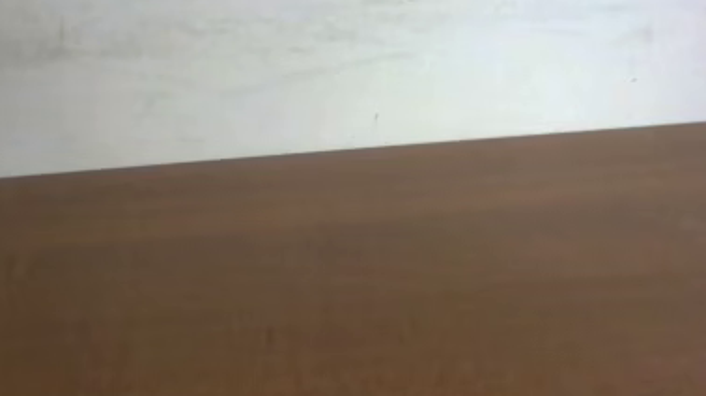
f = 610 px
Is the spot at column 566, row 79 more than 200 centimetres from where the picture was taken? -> no
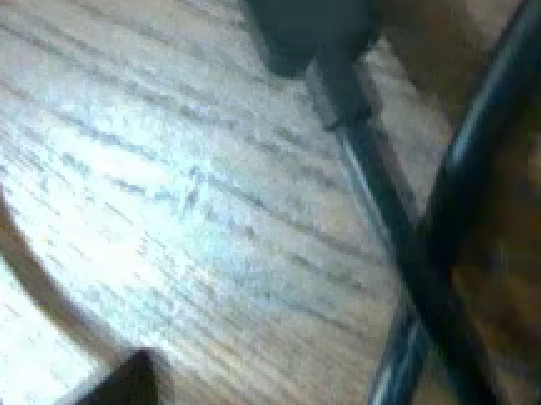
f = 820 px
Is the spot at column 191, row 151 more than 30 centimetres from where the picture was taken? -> no
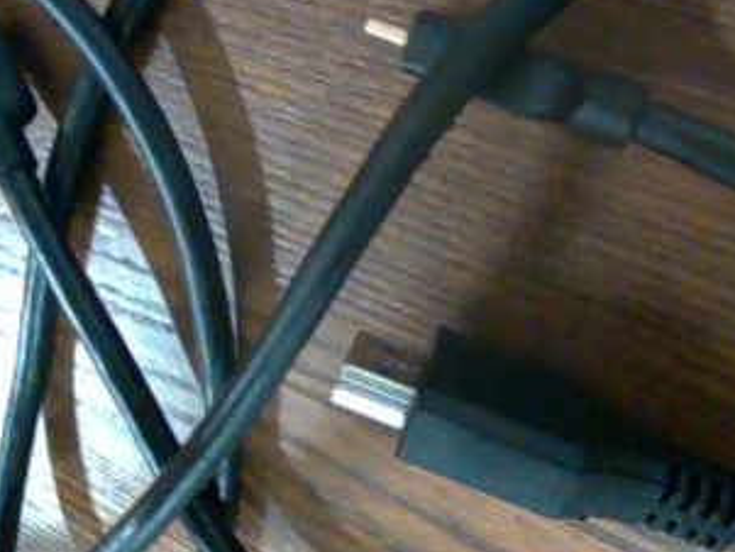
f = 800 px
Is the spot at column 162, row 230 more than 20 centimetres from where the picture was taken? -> no
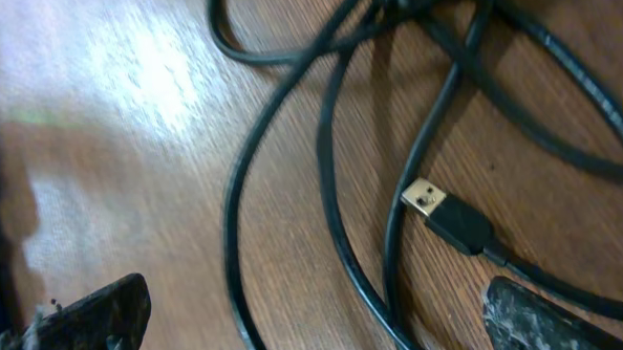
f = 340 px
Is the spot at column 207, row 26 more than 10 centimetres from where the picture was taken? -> yes
